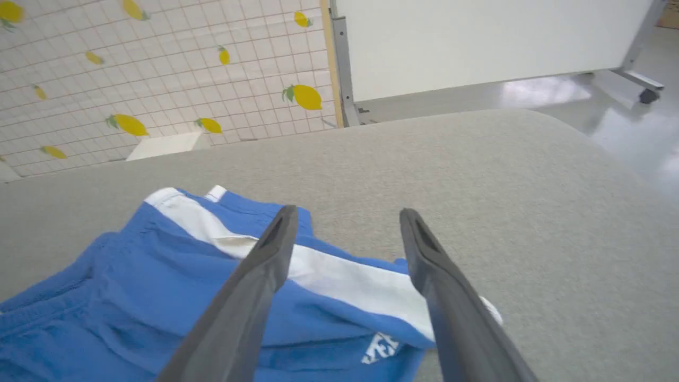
| depth to the white panel seen at (477, 36) | 896 mm |
| the spot at pixel (428, 345) vs the spot at pixel (64, 157) nearer camera | the spot at pixel (428, 345) |
| closest between the shorts seen at (159, 297) and the spot at pixel (441, 55) | the shorts seen at (159, 297) |
| depth reading for the spot at pixel (326, 270) | 178 mm |
| closer to camera (the spot at pixel (103, 176) vs the spot at pixel (363, 270)) | the spot at pixel (363, 270) |
| distance camera to the spot at pixel (152, 266) | 186 mm |
| line length the spot at pixel (441, 55) to the spot at pixel (103, 176) | 1013 mm |
